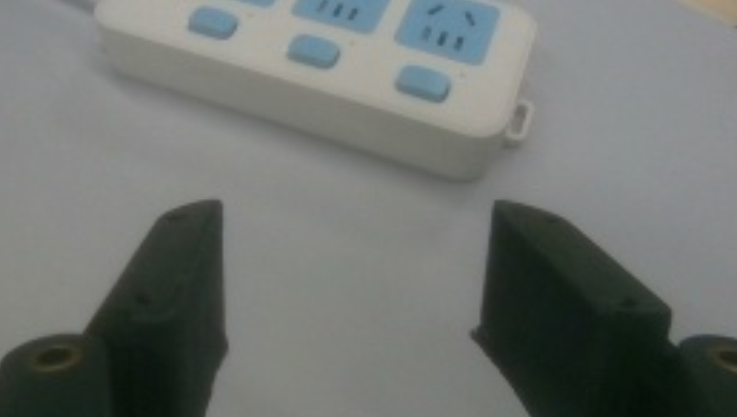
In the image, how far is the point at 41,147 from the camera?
0.233m

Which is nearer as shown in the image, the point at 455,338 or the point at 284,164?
the point at 455,338

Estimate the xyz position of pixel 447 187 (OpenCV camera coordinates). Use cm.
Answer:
(2.9, -0.8, 24.0)

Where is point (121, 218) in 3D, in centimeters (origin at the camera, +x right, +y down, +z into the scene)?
(-9.1, 0.4, 22.0)

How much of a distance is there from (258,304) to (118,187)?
73 mm

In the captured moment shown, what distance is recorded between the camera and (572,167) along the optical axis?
0.250 m

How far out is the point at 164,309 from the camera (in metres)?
0.070

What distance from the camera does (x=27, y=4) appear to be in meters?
0.274

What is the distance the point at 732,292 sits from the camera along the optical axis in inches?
8.96

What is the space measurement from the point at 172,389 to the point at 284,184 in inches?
6.58

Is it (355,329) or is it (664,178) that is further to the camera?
(664,178)

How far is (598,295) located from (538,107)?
0.199 meters

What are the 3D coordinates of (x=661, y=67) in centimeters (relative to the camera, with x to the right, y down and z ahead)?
(12.5, -6.1, 28.3)

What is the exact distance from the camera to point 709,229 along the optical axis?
24.0 centimetres

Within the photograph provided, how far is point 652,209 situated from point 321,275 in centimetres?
12.6

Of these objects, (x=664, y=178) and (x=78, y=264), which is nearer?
(x=78, y=264)

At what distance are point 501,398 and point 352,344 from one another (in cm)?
4.9

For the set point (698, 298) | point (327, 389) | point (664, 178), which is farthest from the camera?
point (664, 178)

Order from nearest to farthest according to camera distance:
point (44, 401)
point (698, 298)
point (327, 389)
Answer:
point (44, 401)
point (327, 389)
point (698, 298)

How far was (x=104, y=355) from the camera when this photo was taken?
0.066m

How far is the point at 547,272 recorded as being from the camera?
0.086 meters

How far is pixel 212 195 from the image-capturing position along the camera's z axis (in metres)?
0.228

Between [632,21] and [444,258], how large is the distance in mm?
158
